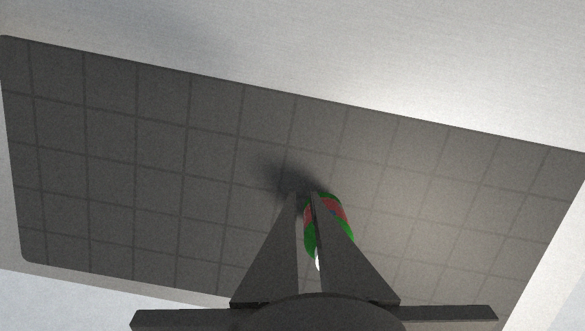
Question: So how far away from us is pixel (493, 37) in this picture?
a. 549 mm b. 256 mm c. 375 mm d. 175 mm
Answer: b. 256 mm

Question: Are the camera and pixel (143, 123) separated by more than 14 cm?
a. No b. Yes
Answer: b. Yes

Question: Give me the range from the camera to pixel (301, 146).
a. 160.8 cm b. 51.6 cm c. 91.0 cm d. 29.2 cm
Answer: d. 29.2 cm

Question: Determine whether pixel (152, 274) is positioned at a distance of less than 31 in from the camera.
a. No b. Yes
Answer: b. Yes

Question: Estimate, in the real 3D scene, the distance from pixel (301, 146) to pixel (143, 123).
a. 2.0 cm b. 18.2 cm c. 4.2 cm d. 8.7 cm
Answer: b. 18.2 cm

